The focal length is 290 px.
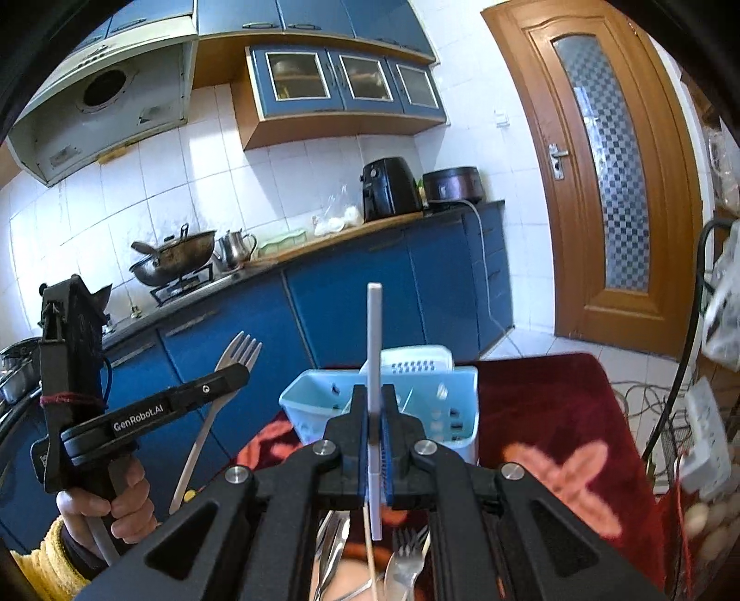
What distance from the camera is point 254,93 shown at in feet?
2.435

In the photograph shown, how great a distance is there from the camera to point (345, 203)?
1134 millimetres

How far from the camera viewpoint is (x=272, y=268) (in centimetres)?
70.8

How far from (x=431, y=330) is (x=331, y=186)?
0.864 metres

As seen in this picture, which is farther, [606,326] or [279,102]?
[606,326]

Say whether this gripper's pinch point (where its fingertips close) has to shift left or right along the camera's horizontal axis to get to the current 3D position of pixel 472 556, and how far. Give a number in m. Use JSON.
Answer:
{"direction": "right", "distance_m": 0.018}

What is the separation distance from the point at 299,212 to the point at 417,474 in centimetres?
134.8

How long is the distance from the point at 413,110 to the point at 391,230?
819 mm

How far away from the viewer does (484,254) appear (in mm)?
1310

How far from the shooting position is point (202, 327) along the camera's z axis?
0.640 metres

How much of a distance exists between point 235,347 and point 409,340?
913mm

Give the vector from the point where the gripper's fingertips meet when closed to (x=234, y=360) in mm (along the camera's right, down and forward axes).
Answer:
(-108, -6, 75)

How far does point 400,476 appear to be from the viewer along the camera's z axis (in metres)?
0.066

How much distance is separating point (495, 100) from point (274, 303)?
147.4 centimetres

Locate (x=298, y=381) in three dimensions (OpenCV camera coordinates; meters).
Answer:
(-0.082, 0.068, 0.310)

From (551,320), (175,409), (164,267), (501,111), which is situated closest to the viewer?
(175,409)

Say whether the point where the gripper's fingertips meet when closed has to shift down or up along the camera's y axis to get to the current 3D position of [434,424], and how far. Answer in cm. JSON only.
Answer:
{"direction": "down", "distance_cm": 7.1}

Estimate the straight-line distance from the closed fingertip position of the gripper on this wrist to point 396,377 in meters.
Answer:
0.149

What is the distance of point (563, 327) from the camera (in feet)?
4.344

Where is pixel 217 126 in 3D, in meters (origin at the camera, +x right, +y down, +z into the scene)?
(-0.696, -0.883, 0.920)

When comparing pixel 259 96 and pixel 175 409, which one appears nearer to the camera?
pixel 175 409

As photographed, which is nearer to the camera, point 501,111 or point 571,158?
point 571,158

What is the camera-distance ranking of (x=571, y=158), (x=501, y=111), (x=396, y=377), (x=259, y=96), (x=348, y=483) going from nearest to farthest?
(x=348, y=483), (x=396, y=377), (x=259, y=96), (x=571, y=158), (x=501, y=111)

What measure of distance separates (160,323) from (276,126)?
2.824ft

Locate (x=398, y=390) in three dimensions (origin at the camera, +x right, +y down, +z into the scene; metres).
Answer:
(0.028, 0.070, 0.279)

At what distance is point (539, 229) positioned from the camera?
49.16 inches

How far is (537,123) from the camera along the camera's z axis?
3.086 ft
